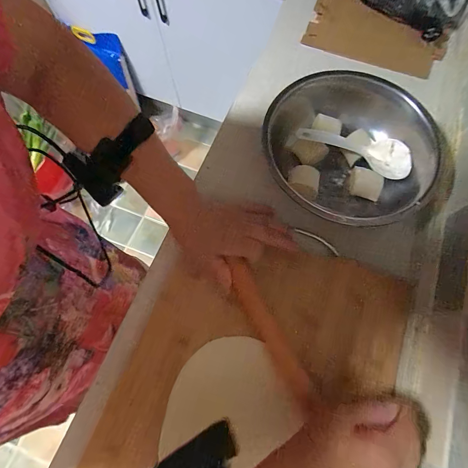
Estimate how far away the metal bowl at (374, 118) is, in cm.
47.4
